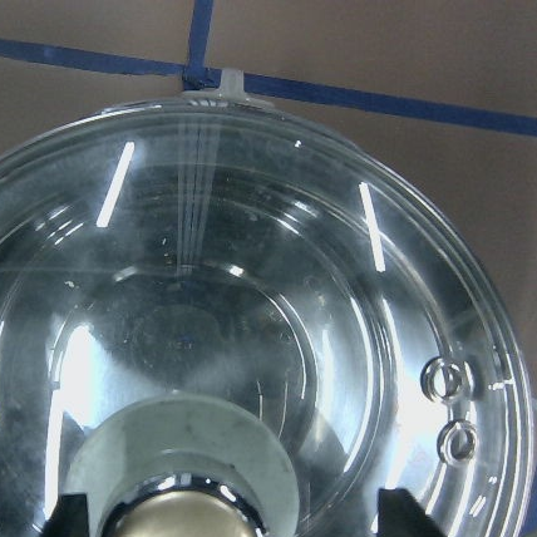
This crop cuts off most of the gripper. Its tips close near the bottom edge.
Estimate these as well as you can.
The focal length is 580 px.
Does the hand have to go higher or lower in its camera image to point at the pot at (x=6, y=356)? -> Go up.
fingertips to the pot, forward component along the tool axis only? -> Approx. 66 mm.
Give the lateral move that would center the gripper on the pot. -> My estimate is 82 mm to the left.
